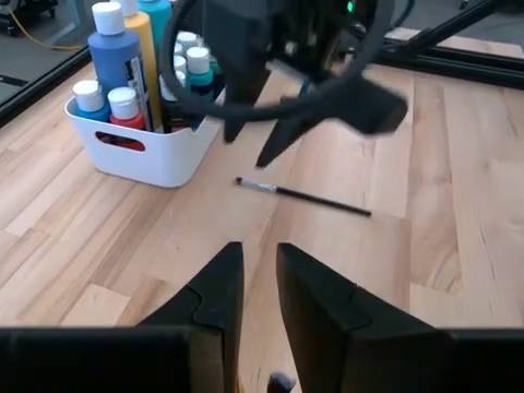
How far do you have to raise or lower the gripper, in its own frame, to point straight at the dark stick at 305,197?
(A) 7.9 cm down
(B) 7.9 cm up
A
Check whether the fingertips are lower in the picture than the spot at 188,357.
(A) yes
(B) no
B
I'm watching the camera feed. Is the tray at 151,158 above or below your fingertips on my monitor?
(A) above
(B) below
A
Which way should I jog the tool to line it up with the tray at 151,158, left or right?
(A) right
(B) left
B
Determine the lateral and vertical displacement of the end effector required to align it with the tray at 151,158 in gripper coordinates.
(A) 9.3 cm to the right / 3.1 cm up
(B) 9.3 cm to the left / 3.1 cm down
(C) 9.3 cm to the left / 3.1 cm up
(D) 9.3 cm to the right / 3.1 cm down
B
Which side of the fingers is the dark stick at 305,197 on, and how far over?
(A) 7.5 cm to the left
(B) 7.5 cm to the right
B
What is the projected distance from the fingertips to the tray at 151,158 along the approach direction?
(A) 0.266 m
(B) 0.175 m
A
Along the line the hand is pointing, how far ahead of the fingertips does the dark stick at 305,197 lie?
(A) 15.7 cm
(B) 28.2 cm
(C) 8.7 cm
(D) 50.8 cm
B
